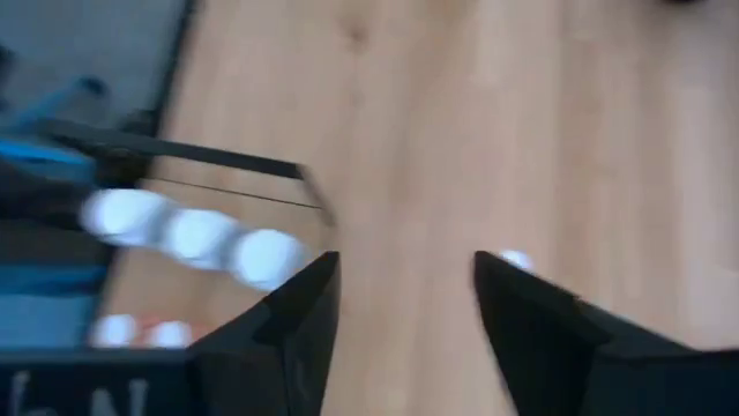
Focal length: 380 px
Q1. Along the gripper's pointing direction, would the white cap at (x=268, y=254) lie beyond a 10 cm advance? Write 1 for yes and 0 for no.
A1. 1

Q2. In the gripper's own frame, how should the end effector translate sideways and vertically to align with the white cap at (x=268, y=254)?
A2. 9.0 cm to the left, then 8.4 cm down

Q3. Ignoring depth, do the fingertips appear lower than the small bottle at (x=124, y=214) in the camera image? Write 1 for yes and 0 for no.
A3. 1

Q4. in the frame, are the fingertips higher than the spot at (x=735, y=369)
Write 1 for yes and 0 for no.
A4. 1

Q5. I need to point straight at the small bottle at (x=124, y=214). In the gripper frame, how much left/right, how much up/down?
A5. 21.3 cm to the left, then 5.9 cm down

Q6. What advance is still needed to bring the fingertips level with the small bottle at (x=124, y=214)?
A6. roughly 19.1 cm

